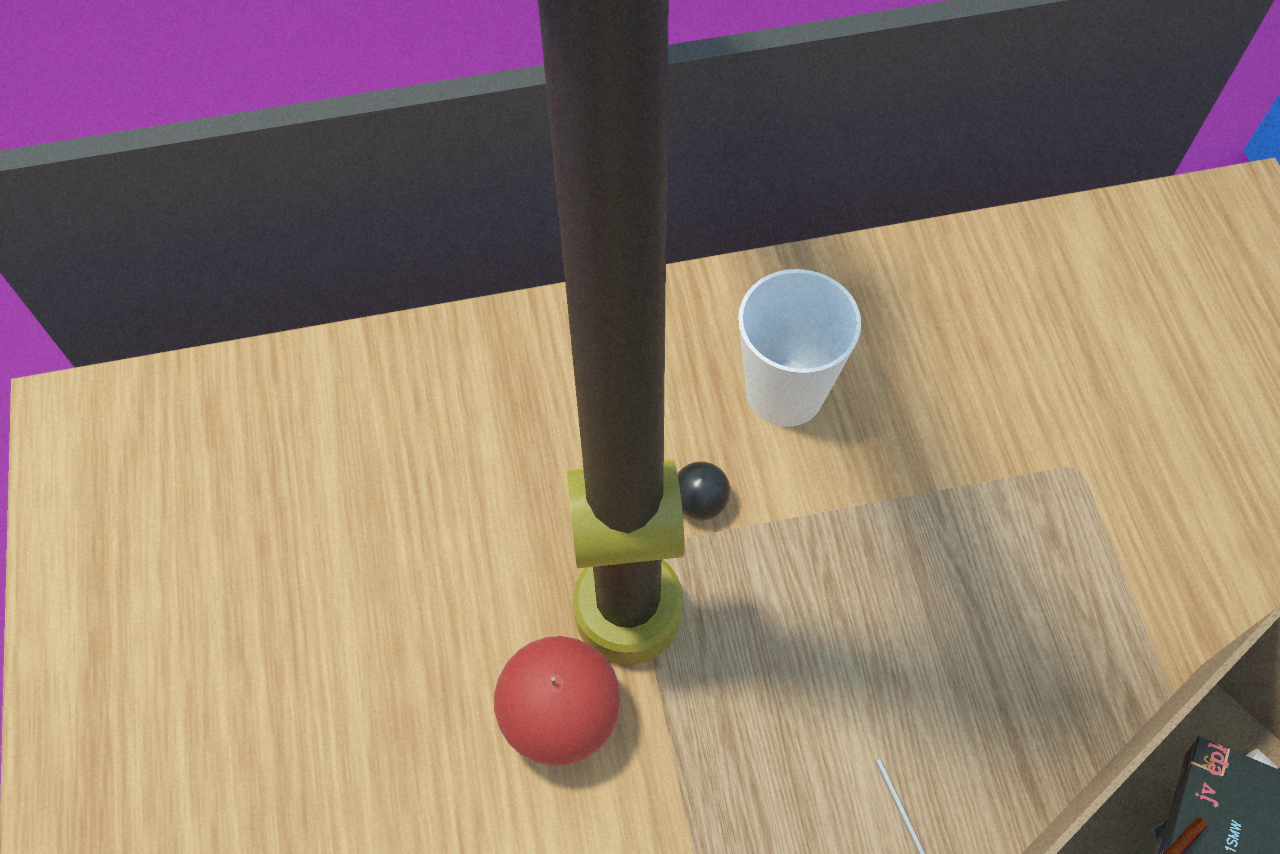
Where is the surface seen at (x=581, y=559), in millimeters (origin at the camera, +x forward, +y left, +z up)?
(722, 33, -76)

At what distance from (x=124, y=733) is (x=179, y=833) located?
82 mm

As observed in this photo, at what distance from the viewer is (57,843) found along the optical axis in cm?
82.4

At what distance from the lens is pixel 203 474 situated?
37.34 inches

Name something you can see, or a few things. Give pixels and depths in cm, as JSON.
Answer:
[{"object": "ball", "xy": [703, 490], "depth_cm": 89.6}]

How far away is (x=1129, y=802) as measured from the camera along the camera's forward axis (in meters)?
0.83

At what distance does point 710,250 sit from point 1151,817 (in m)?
0.64

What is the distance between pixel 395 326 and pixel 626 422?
445 mm

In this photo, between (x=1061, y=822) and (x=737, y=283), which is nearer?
(x=1061, y=822)

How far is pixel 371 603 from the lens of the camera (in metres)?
0.90

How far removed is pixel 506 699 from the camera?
802mm

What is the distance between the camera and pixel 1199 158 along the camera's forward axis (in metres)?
2.17

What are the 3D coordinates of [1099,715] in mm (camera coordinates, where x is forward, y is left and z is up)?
(861, -313, -197)

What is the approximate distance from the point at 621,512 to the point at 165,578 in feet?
1.32

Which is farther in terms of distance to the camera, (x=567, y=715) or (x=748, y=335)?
(x=748, y=335)

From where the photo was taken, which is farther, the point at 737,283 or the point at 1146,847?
the point at 737,283

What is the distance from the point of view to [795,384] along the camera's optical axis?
88.8 centimetres

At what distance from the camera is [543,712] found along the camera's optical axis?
0.79 metres
